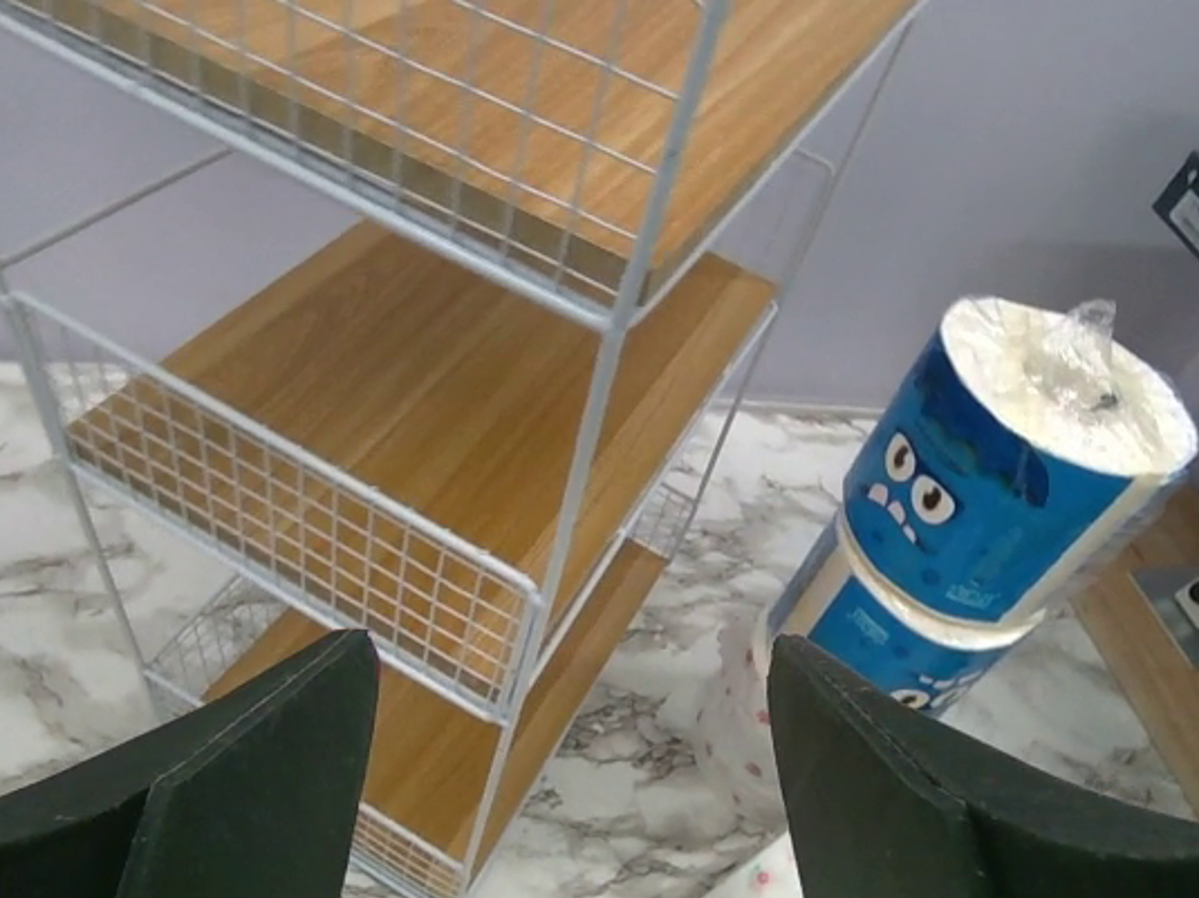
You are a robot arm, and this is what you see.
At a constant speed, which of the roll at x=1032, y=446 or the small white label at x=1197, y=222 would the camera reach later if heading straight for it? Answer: the small white label
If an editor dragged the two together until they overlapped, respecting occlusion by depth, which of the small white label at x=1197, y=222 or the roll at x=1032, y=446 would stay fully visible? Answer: the roll
